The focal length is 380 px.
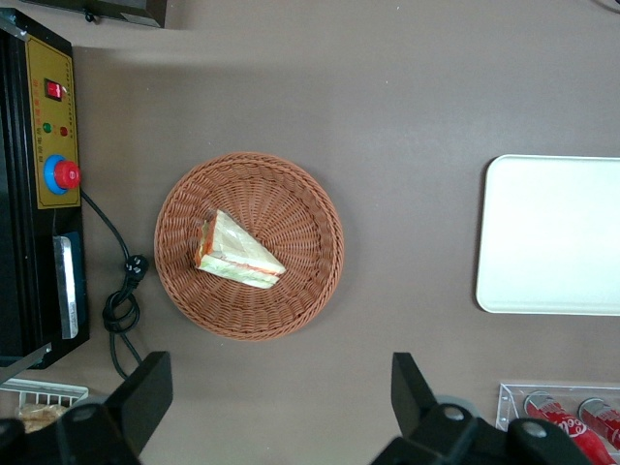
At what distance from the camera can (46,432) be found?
4.06 inches

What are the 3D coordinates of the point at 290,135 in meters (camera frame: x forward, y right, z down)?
(0.606, -0.036, -0.165)

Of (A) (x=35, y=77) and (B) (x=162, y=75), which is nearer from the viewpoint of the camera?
(A) (x=35, y=77)

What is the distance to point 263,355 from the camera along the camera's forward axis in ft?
2.15

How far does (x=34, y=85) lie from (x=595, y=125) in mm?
832

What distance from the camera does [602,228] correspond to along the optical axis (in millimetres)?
623

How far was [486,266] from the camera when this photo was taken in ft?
2.07

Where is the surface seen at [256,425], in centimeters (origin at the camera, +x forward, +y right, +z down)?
(67.4, -10.2, 33.9)

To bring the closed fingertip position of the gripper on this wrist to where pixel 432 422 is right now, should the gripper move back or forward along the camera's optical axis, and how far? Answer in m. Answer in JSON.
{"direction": "back", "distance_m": 0.064}

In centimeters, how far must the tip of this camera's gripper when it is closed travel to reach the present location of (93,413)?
7.7

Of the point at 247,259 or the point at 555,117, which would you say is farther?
the point at 555,117

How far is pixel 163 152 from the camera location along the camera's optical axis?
2.003 ft

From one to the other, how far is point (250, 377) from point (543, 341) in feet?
1.70

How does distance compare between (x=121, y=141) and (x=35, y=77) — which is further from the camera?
(x=121, y=141)

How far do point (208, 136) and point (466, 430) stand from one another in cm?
59.2

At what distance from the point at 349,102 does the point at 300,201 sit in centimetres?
17.7

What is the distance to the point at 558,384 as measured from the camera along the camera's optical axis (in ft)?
2.17

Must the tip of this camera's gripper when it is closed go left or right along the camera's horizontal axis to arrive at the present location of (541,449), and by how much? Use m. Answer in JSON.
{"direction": "right", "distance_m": 0.066}

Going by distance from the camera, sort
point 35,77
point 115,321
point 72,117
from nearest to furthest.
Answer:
point 35,77 → point 72,117 → point 115,321

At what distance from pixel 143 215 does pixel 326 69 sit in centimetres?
38.2

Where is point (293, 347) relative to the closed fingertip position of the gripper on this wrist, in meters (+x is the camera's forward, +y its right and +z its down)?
(0.491, -0.022, 0.139)

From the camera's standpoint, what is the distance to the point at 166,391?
0.14 metres

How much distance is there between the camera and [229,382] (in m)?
0.66

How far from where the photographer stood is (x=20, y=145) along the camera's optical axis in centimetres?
48.6

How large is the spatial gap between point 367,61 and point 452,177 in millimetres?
231

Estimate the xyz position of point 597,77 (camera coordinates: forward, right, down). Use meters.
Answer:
(0.594, 0.451, -0.255)

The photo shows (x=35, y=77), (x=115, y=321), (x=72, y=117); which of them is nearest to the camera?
(x=35, y=77)
